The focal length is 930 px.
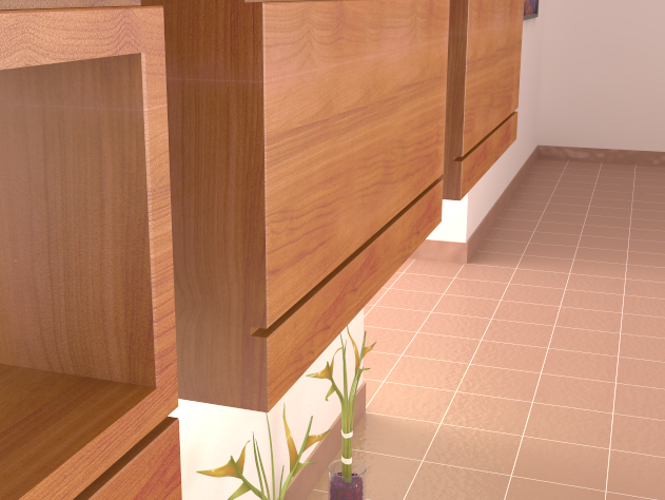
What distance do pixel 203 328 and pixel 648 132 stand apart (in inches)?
252

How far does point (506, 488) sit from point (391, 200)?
4.12 feet

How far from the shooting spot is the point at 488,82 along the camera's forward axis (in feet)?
7.30

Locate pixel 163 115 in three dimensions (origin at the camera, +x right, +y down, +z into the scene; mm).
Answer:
(-130, -104, 717)

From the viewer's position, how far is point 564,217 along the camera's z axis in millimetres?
5273

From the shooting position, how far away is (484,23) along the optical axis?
6.87 ft

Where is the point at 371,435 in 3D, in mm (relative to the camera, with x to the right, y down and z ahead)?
(111, 530, 2696)

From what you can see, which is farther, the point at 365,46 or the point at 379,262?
the point at 379,262

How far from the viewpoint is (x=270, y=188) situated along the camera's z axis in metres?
0.94

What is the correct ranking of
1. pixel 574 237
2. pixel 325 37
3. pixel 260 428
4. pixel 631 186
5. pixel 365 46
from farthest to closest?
pixel 631 186 > pixel 574 237 > pixel 260 428 > pixel 365 46 > pixel 325 37

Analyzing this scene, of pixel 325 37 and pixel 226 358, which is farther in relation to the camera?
pixel 325 37

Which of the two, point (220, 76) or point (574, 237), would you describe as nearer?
point (220, 76)

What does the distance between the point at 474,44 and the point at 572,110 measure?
5.22m

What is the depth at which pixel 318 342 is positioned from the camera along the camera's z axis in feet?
3.75

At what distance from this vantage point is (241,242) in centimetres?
96

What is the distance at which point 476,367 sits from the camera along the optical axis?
3.18 metres

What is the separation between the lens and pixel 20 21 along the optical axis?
0.54m

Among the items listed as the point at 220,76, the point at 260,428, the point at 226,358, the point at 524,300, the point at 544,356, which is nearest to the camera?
the point at 220,76

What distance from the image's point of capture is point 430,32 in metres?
1.58

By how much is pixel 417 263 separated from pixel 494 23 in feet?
7.31

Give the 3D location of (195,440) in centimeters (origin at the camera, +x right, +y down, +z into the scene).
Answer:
(-25, 35, 171)

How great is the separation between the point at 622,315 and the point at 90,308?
128 inches

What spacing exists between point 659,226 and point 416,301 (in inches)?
75.6
